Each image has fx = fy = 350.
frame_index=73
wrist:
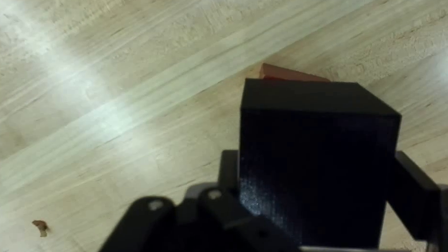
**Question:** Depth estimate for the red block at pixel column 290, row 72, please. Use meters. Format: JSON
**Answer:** {"result_m": 0.250}

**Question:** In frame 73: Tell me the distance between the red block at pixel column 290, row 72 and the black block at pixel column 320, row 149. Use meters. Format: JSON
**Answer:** {"result_m": 0.122}

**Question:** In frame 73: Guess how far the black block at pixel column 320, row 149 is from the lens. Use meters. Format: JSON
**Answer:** {"result_m": 0.138}

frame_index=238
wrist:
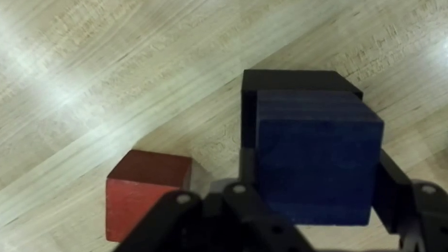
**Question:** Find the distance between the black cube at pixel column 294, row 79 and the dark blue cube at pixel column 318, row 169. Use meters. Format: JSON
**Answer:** {"result_m": 0.087}

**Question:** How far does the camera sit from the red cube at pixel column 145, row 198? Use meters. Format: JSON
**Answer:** {"result_m": 0.239}

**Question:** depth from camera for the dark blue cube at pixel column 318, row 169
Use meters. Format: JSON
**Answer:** {"result_m": 0.149}

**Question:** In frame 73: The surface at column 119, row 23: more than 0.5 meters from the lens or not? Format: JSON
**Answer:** {"result": false}

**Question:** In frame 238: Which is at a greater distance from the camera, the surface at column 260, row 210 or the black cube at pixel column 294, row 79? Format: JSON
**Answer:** {"result": "black cube at pixel column 294, row 79"}

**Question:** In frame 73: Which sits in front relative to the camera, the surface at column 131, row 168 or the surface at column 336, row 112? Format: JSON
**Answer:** {"result": "surface at column 336, row 112"}

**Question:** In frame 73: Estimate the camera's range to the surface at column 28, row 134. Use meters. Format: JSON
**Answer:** {"result_m": 0.297}

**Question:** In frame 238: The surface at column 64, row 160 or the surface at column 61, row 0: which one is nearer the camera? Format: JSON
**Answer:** {"result": "surface at column 61, row 0"}

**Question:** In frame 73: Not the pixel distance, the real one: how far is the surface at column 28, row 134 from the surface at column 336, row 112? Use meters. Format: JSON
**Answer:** {"result_m": 0.259}

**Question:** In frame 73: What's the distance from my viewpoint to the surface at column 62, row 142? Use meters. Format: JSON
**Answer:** {"result_m": 0.296}

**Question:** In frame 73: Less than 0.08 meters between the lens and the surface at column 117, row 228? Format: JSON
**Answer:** {"result": false}

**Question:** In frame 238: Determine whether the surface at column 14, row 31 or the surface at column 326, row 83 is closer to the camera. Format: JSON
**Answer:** {"result": "surface at column 326, row 83"}

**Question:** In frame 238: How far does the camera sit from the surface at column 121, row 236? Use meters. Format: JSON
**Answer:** {"result_m": 0.250}

